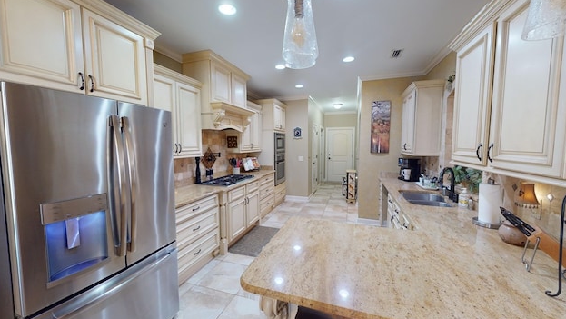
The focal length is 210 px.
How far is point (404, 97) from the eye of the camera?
140 inches

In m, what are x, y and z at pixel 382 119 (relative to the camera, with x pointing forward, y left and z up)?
(3.84, -1.78, 0.72)

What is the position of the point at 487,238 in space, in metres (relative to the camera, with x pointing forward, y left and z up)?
(1.35, -1.27, -0.49)

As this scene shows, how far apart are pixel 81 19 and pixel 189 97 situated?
1.36 m

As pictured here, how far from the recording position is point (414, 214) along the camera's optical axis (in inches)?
71.8

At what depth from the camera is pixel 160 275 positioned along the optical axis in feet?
5.45

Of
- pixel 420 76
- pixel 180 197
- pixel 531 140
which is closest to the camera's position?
pixel 531 140

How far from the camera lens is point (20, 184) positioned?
95 cm

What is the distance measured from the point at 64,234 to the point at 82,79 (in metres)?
0.95

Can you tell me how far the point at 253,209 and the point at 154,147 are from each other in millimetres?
2348

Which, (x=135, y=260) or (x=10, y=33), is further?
(x=135, y=260)

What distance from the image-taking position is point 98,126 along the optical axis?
1.22 meters

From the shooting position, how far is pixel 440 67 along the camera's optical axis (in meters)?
2.97

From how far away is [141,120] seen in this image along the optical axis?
4.89 feet

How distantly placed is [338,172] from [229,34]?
686cm

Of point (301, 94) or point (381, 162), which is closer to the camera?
point (381, 162)

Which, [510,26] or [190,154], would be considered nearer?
[510,26]

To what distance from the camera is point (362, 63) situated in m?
3.19

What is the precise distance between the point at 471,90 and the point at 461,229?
938mm

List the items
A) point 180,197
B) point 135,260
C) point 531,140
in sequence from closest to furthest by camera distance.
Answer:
point 531,140
point 135,260
point 180,197

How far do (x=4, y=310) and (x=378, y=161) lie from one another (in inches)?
169

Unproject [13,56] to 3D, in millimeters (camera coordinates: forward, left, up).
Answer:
(1065, 1359, 518)

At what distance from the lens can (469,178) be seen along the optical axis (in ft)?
6.76
